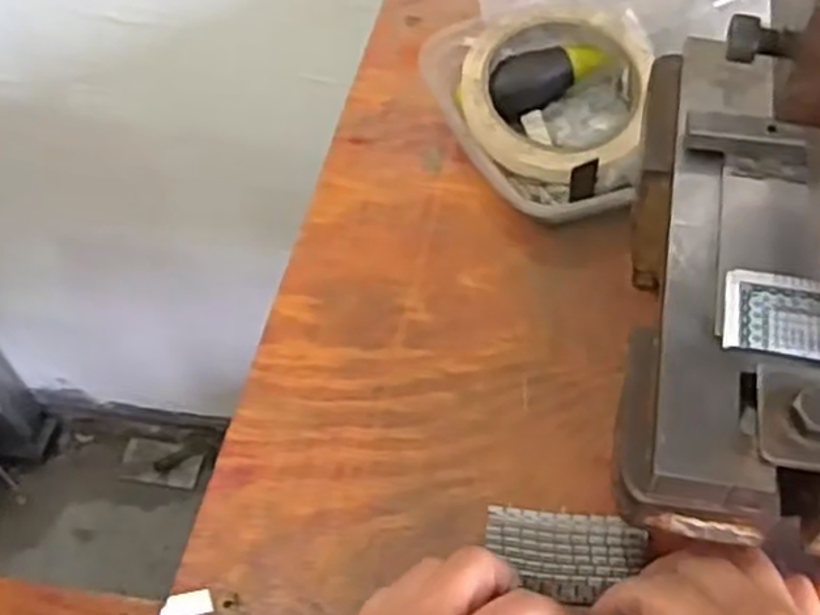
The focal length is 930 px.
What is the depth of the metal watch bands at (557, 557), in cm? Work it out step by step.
Edge pixels: (485, 547), (649, 561)
Real span ~ 6.9 cm
Span in the image = sqrt((649 - 485)**2 + (561 - 547)**2) = 165 px
Depth = focal length * real span / span in the image = 930 * 6.9 / 165 = 38.9 cm
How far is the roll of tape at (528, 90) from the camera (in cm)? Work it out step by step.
Edge pixels: (453, 100), (646, 100)
Real span ~ 10.0 cm
Span in the image = 646 - 453 = 193 px
Depth = focal length * real span / span in the image = 930 * 10.0 / 193 = 48.2 cm
